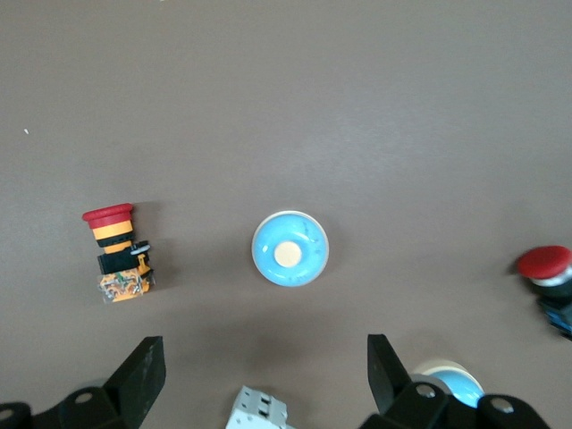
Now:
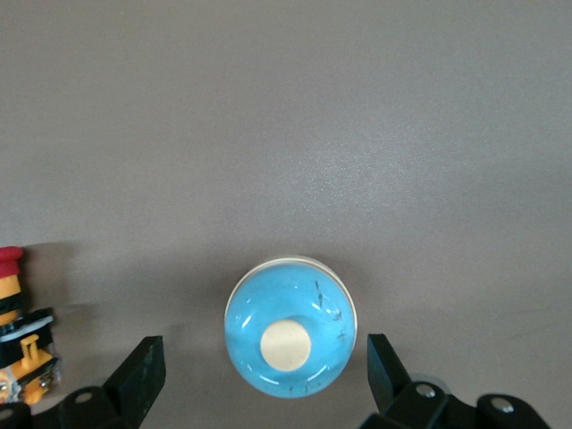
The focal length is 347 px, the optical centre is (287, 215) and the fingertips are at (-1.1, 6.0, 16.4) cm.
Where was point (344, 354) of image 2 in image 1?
[320, 262]
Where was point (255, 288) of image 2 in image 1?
[269, 226]
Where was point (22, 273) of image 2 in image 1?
[133, 219]
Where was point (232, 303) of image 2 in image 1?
[257, 235]
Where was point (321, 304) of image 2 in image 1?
[306, 233]
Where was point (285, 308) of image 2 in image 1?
[287, 236]
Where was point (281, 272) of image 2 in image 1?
[285, 217]
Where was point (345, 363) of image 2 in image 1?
[321, 268]
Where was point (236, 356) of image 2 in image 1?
[260, 263]
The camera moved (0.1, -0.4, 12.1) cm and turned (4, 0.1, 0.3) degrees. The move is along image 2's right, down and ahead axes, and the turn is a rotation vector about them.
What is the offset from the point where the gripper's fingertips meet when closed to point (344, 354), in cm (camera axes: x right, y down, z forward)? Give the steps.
In image 1: (320, 262)
Lens distortion: small
Without the rotation = (320, 262) rotated by (-4, -0.1, -0.3) degrees = (320, 287)
Shift in y = 287 - 354 = -67 px
Pixels from centre = 287 - 215 = 72 px
Depth = (focal length * move down - pixels from centre * move ahead) / shift = (347 * (-0.4) - 72 * 12.1) / (-67) = (-138.8 - 871.2) / (-67) = -1010 / (-67) = 15.1 cm
Right of the camera = (x - centre x) * depth / focal length = (344 - 287) * 15.1 / 347 = 2.5 cm
Down from the camera = (y - centre y) * depth / focal length = (354 - 215) * 15.1 / 347 = 6.0 cm
From the fingertips = (right, down, depth) - fingertips = (2.5, 6.0, 15.1) - (-1.1, 6.0, 16.4) = (3.6, 0.0, -1.3) cm
Between the fingers? maybe
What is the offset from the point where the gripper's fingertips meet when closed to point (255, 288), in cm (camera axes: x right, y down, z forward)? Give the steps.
In image 1: (269, 226)
Lens distortion: small
Without the rotation = (269, 226) rotated by (-4, -0.1, -0.3) degrees = (268, 250)
Shift in y = 250 - 288 = -38 px
Pixels from centre = 250 - 215 = 35 px
Depth = (focal length * move down - pixels from centre * move ahead) / shift = (347 * (-0.4) - 35 * 12.1) / (-38) = (-138.8 - 423.5) / (-38) = -562.3 / (-38) = 14.8 cm
Right of the camera = (x - centre x) * depth / focal length = (255 - 287) * 14.8 / 347 = -1.4 cm
Down from the camera = (y - centre y) * depth / focal length = (288 - 215) * 14.8 / 347 = 3.1 cm
From the fingertips = (right, down, depth) - fingertips = (-1.4, 3.1, 14.8) - (-1.1, 6.0, 16.4) = (-0.3, -2.9, -1.6) cm
Between the fingers? no
